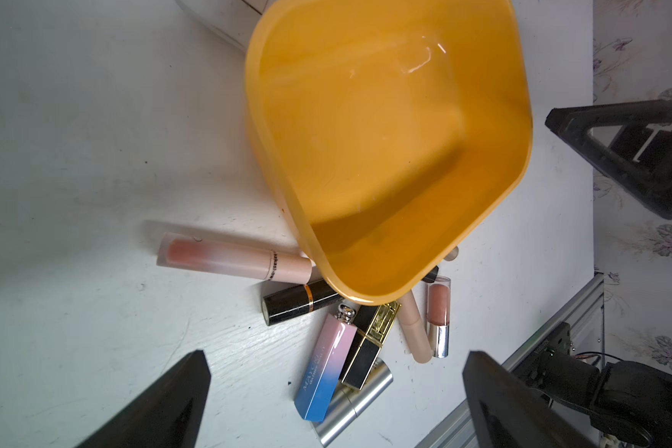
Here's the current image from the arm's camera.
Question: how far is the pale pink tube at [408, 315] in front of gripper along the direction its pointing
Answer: 0.114 m from the fingertips.

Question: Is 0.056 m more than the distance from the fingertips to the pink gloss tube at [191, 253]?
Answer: No.

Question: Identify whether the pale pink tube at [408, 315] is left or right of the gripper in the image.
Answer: right

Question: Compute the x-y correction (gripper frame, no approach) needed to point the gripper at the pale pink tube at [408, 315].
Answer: You'd move 0.060 m right and 0.095 m down.

